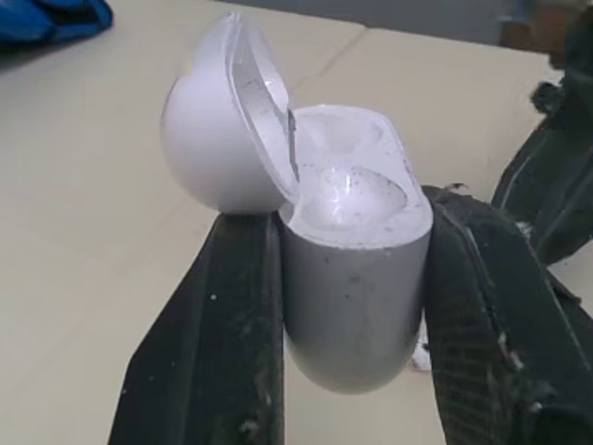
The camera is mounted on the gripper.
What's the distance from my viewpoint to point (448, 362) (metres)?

Around 0.078 m.

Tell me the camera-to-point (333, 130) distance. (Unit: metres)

The camera is 0.100 m from point (333, 130).

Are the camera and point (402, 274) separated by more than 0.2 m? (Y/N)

N

